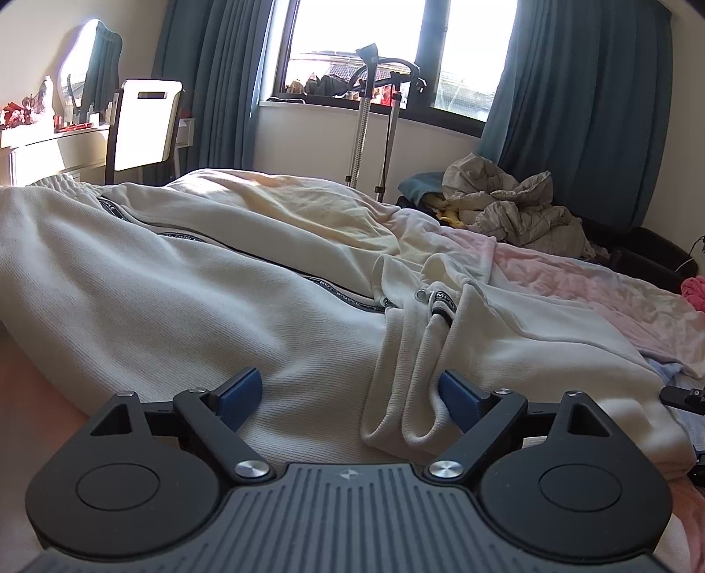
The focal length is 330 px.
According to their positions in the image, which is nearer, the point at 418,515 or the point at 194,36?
the point at 418,515

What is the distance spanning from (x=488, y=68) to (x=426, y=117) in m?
0.499

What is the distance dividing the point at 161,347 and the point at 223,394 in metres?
0.059

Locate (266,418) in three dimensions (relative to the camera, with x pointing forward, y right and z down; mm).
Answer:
(137, -37, 55)

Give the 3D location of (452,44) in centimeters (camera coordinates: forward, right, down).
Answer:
(136.5, 57.2, -138.1)

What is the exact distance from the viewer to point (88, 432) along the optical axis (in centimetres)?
6.2

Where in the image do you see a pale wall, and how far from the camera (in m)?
[309, 141], 1.569 m

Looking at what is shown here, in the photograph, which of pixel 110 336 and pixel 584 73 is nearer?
pixel 110 336

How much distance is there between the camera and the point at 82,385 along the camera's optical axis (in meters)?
0.111

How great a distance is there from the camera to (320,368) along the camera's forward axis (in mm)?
158

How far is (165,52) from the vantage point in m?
1.268

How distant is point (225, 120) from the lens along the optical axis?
146.3 centimetres

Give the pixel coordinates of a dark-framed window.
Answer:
(397, 49)

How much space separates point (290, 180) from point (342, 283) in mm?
286

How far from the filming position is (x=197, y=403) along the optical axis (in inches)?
3.47

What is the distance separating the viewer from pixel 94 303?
133mm

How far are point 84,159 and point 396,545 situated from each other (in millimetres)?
1291

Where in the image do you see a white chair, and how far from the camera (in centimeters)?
[146,124], 93.3 centimeters

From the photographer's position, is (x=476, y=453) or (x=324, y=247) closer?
(x=476, y=453)

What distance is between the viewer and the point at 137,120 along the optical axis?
0.881 m
